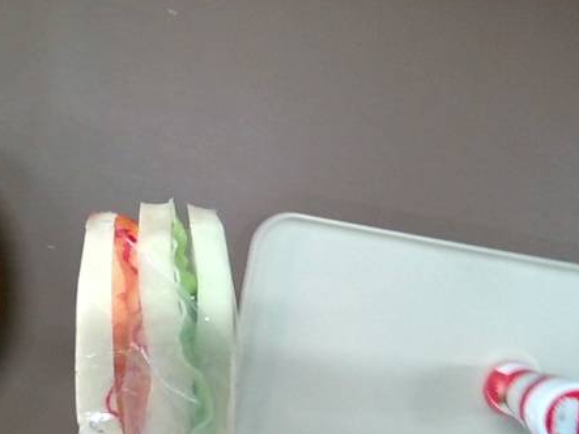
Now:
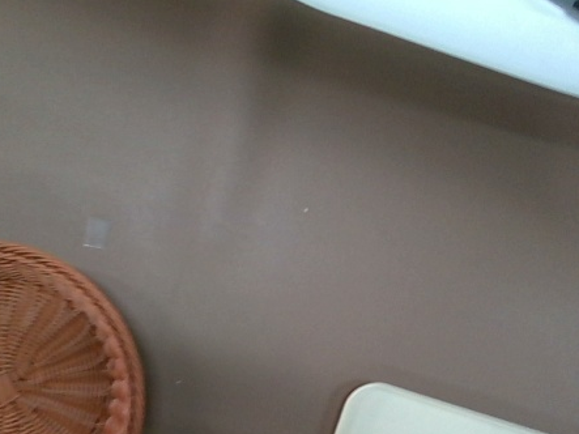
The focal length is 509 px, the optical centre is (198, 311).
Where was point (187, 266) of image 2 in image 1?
[40, 102]
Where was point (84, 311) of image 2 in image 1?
out of view
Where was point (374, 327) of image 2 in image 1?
[278, 147]
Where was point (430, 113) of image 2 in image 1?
out of view
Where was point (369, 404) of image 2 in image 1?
[282, 243]
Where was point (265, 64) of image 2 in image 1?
out of view
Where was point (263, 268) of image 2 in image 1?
[132, 92]
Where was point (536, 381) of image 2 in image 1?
[488, 188]
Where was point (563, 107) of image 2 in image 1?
out of view
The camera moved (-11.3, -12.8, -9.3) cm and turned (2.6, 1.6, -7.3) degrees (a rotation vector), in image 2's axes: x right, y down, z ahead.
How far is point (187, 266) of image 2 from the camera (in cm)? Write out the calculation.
Same point in image 1: (40, 102)
Lens distortion: small
With the camera's turn undone = (40, 102) rotated by (-2.6, -1.6, 7.3) degrees = (54, 108)
Parallax in y = 108 - 266 = -158 px
Pixels from centre = 108 - 311 = -203 px
Depth = (focal length * move down - pixels from centre * move ahead) / parallax = (509 * (-12.8) - (-203) * (-9.3)) / (-158) = (-6515.2 - 1887.9) / (-158) = -8403.1 / (-158) = 53.2 cm
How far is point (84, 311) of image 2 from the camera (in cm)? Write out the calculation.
Same point in image 1: out of view, so can't triangulate
Depth: about 51.5 cm
